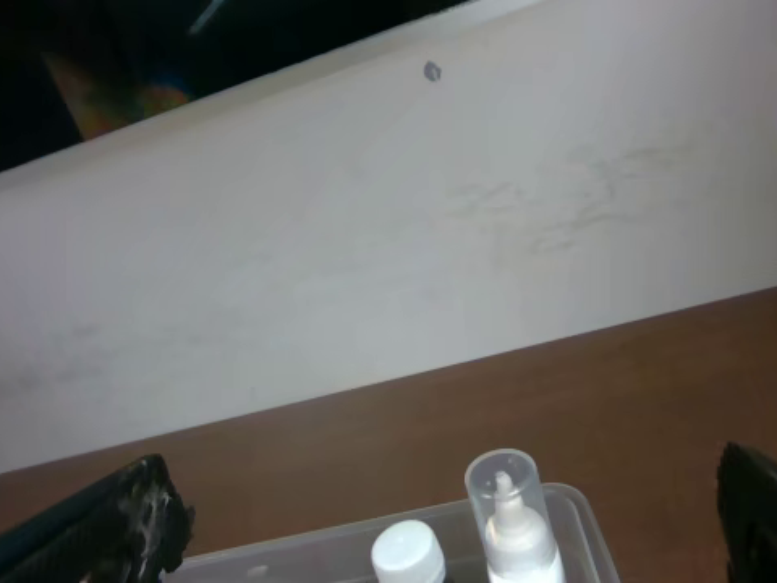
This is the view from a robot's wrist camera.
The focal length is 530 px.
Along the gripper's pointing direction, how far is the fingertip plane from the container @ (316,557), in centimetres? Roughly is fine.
12
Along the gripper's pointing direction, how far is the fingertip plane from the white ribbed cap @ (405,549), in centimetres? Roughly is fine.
9
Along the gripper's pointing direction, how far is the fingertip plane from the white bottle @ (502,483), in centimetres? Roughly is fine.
9
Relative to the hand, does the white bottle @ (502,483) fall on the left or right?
right
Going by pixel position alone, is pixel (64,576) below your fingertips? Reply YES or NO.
YES.
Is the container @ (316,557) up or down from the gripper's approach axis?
down
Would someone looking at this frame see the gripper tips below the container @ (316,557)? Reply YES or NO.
NO.
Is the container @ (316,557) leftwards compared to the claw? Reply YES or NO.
YES.
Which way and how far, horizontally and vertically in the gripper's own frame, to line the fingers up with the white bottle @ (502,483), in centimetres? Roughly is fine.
right: 3, down: 9
